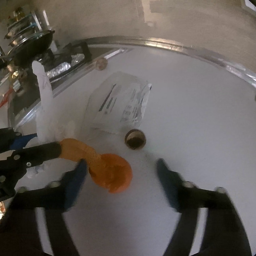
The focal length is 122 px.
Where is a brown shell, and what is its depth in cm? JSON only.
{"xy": [135, 139], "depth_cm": 13.2}
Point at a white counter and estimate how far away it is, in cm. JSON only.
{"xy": [200, 128], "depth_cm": 13.7}
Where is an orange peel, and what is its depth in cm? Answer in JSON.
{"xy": [111, 173], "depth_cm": 9.7}
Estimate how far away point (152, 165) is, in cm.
12.3
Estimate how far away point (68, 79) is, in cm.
27.0
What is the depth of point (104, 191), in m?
0.12
